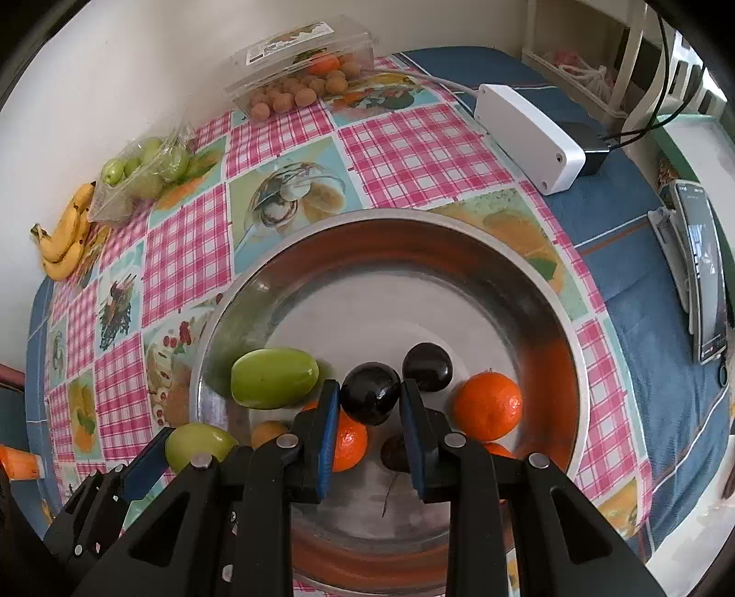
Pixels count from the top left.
[request] Give the depth of the dark plum at (427, 366) relative to the camera. No need to be exact. Tell me briefly.
[reply] Roughly 0.14 m from the viewpoint.
[request] Please tell me the depth of the mandarin at (488, 404) as seen from the camera. No need to be exact. Tell me briefly.
[reply] Roughly 0.12 m.
[request] At what distance from the camera does the big steel bowl at (460, 230) appear? No need to be exact. Tell me briefly.
[reply] It's 0.15 m away.
[request] The dark plum at (427, 366) and the big steel bowl at (460, 230): distance? No need to be exact. Tell me briefly.
[reply] The distance is about 0.08 m.
[request] Relative to the camera, is pixel (286, 341) farther off than pixel (515, 341)? Yes or no?
[reply] Yes.
[request] What's the range from the camera to pixel (506, 308)? No need to be exact. Tell me briefly.
[reply] Maybe 0.15 m.
[request] Let me check the distance from pixel (443, 206) to the mandarin at (488, 404). No need to be exact. Tell me briefly.
[reply] Around 0.14 m, point to point.
[request] What depth would a depth sensor at the camera report for pixel (308, 432)? No need to be exact. Tell me briefly.
[reply] It's 0.09 m away.
